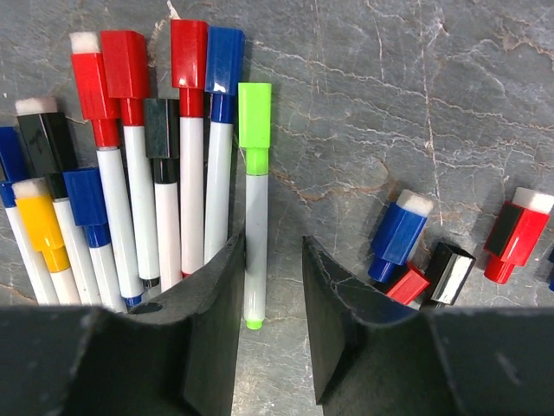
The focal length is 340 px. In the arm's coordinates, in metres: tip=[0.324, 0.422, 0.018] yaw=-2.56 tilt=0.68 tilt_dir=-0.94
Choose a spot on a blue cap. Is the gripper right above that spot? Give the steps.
Blue cap: pixel (12, 158)
Going straight down, the gripper lands at: (273, 245)
Gap right in the image ~ -0.106 m
Gap up in the image ~ 0.039 m
Image right, in the arm's axes = (cos(yaw), sin(yaw)) = (cos(-2.56), sin(-2.56)) = (-0.836, -0.549)
Image up, in the arm's axes = (-sin(yaw), cos(yaw)) = (0.549, -0.836)
Move = gap right * image right + gap up * image up = -0.106 * (-0.836, -0.549) + 0.039 * (0.549, -0.836) = (0.110, 0.026) m
New position = tip + move = (0.324, 0.422) + (0.110, 0.026) = (0.434, 0.448) m
Length of the move = sqrt(0.110**2 + 0.026**2) = 0.113 m
Lined up (within 0.02 m)? 0.113 >= 0.02, so no
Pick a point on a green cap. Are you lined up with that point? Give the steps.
Green cap: pixel (254, 95)
Going straight down, the gripper lands at: (273, 245)
Gap right in the image ~ -0.006 m
Gap up in the image ~ 0.062 m
Image right, in the arm's axes = (cos(yaw), sin(yaw)) = (cos(-2.56), sin(-2.56)) = (-0.836, -0.549)
Image up, in the arm's axes = (-sin(yaw), cos(yaw)) = (0.549, -0.836)
Move = gap right * image right + gap up * image up = -0.006 * (-0.836, -0.549) + 0.062 * (0.549, -0.836) = (0.039, -0.049) m
New position = tip + move = (0.324, 0.422) + (0.039, -0.049) = (0.363, 0.373) m
Length of the move = sqrt(0.039**2 + (-0.049)**2) = 0.063 m
Lined up (within 0.02 m)? 0.063 >= 0.02, so no
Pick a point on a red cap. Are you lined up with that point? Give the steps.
Red cap: pixel (189, 34)
Going straight down, the gripper lands at: (273, 245)
Gap right in the image ~ -0.029 m
Gap up in the image ~ 0.084 m
Image right, in the arm's axes = (cos(yaw), sin(yaw)) = (cos(-2.56), sin(-2.56)) = (-0.836, -0.549)
Image up, in the arm's axes = (-sin(yaw), cos(yaw)) = (0.549, -0.836)
Move = gap right * image right + gap up * image up = -0.029 * (-0.836, -0.549) + 0.084 * (0.549, -0.836) = (0.070, -0.054) m
New position = tip + move = (0.324, 0.422) + (0.070, -0.054) = (0.394, 0.368) m
Length of the move = sqrt(0.070**2 + (-0.054)**2) = 0.088 m
Lined up (within 0.02 m)? 0.088 >= 0.02, so no
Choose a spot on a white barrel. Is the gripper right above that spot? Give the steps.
White barrel: pixel (218, 182)
Going straight down, the gripper lands at: (273, 245)
Gap right in the image ~ -0.021 m
Gap up in the image ~ 0.030 m
Image right, in the arm's axes = (cos(yaw), sin(yaw)) = (cos(-2.56), sin(-2.56)) = (-0.836, -0.549)
Image up, in the arm's axes = (-sin(yaw), cos(yaw)) = (0.549, -0.836)
Move = gap right * image right + gap up * image up = -0.021 * (-0.836, -0.549) + 0.030 * (0.549, -0.836) = (0.034, -0.014) m
New position = tip + move = (0.324, 0.422) + (0.034, -0.014) = (0.358, 0.408) m
Length of the move = sqrt(0.034**2 + (-0.014)**2) = 0.037 m
Lined up (within 0.02 m)? 0.037 >= 0.02, so no
